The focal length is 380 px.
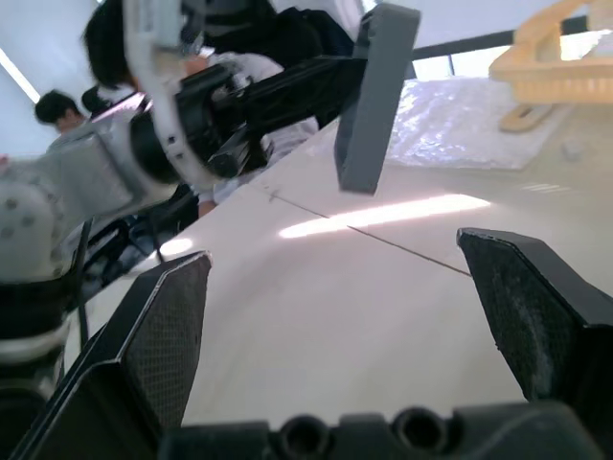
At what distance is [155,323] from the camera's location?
70 millimetres

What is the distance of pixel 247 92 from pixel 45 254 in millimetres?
156

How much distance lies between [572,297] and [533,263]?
1.0cm

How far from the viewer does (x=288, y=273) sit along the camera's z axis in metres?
0.438

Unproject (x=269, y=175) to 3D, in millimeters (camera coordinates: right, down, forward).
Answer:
(-68, -97, 703)

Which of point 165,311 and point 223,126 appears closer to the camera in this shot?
point 165,311

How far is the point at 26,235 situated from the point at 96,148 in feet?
0.210

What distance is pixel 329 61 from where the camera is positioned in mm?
185

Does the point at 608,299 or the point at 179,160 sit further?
the point at 179,160

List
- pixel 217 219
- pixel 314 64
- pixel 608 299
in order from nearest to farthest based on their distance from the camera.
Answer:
pixel 608 299 < pixel 314 64 < pixel 217 219

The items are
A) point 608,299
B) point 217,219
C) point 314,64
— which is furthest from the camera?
point 217,219

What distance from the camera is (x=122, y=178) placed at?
225 millimetres

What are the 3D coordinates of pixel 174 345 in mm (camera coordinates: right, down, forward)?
(-27, 24, 76)

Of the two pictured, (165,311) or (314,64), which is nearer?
(165,311)

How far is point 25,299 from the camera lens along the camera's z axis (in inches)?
8.90

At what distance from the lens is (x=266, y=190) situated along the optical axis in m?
0.658

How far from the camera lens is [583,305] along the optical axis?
0.061m

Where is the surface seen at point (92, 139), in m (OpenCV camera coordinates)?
(-0.122, -0.051, 0.213)

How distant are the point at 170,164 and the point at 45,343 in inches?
5.66

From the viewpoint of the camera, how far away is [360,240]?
0.437 metres

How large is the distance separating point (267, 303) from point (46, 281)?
220 mm

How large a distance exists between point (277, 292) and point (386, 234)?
13.9 cm

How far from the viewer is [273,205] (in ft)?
1.965
